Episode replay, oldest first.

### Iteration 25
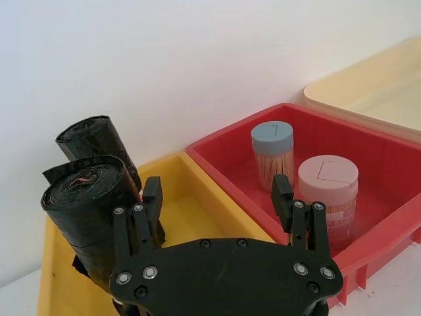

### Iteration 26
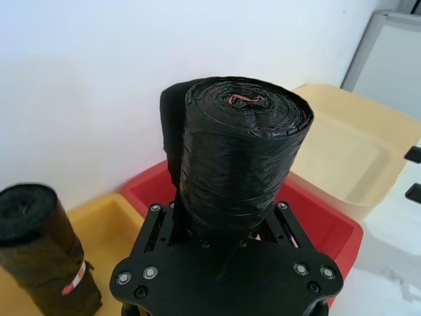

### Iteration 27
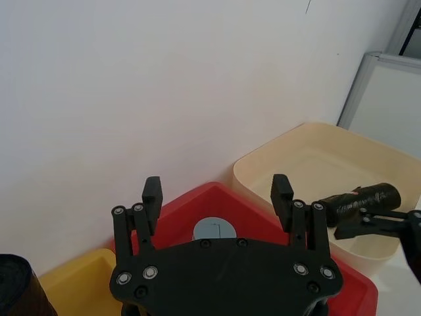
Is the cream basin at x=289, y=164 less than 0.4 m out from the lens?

No

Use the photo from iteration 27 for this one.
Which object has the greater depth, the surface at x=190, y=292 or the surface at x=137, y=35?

The surface at x=137, y=35

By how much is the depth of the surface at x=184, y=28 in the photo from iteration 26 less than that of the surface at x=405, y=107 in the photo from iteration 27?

0.326 m

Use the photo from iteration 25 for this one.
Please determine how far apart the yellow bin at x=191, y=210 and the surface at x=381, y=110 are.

Around 0.400 m

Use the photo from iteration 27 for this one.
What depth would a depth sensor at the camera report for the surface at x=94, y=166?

Around 0.224 m

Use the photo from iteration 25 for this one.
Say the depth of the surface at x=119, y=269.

Around 0.102 m

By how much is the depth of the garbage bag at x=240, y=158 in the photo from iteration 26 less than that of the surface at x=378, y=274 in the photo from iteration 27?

0.286 m

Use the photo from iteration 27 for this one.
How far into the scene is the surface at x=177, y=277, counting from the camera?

Around 0.107 m

